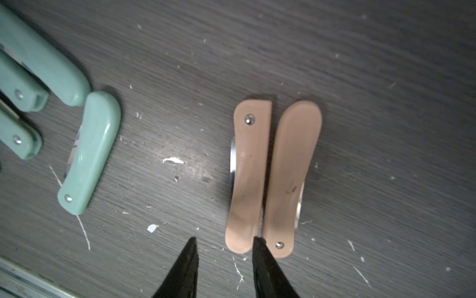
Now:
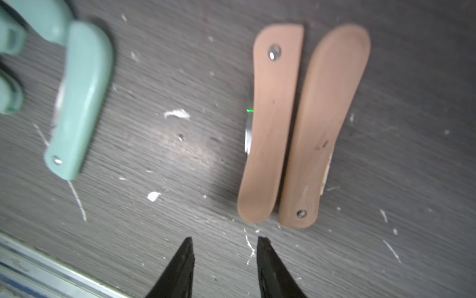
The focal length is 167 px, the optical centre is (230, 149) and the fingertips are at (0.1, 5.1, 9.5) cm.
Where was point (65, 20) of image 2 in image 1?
[83, 91]
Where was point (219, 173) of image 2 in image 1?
[209, 209]
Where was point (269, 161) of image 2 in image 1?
[250, 202]
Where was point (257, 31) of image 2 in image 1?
[237, 102]
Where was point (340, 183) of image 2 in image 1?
[312, 218]
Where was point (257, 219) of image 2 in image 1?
[243, 249]
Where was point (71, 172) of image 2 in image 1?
[79, 208]
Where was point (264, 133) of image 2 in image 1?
[245, 180]
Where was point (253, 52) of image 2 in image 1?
[234, 118]
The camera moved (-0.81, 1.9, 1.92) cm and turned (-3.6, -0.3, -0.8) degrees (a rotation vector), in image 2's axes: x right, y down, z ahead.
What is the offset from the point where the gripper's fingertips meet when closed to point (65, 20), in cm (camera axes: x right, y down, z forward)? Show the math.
Match in image 1: (83, 91)
Lens distortion: small
Without the rotation = (83, 91) rotated by (3.6, 0.3, 0.8) degrees = (82, 77)
Shift in y = 77 - 20 = 57 px
Pixels from centre = 77 - 149 = -72 px
Depth = (focal length × move down - pixels from centre × move ahead) / shift = (167 × 1.9 - (-72) × 1.92) / 57 = (317.3 - (-138.24)) / 57 = 455.54 / 57 = 8.0 cm
Right of the camera ≈ -7.9 cm
Down from the camera ≈ -5.8 cm
Offset = (right, down, depth) - fingertips = (-7.9, -5.8, 8.0) - (0.1, 5.1, 9.5) = (-8.0, -10.9, -1.5) cm
Would the fingertips close on that exact spot? no
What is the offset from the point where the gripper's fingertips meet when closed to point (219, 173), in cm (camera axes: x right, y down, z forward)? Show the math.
Match in image 1: (209, 209)
Lens distortion: small, but non-square pixels can throw off triangulation
Depth ≈ 10.7 cm
Right of the camera = (x - centre x) × depth / focal length = (219 - 230) × 10.7 / 167 = -0.7 cm
Down from the camera = (y - centre y) × depth / focal length = (173 - 149) × 10.7 / 167 = 1.5 cm
Offset = (right, down, depth) - fingertips = (-0.7, 1.5, 10.7) - (0.1, 5.1, 9.5) = (-0.8, -3.6, 1.2) cm
Would the fingertips close on that exact spot? no
